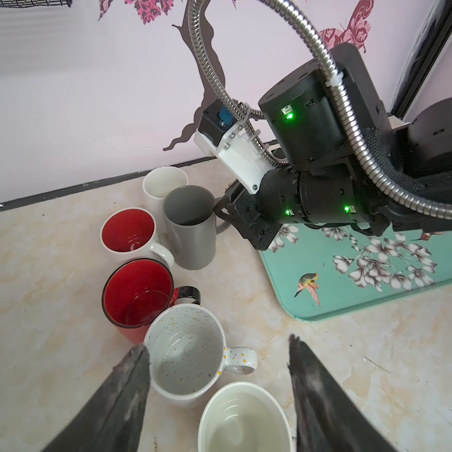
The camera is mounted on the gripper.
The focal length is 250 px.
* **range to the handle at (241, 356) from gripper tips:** 0.203m.
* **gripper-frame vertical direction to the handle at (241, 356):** Down.
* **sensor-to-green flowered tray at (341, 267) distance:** 0.436m.
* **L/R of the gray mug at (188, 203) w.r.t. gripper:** Left.
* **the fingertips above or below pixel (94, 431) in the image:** Above.
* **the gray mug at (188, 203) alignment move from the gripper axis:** Left: 0.044m, then down: 0.077m.
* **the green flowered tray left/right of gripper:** Right.
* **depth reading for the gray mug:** 0.407m.
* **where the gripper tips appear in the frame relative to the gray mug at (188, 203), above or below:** Below.
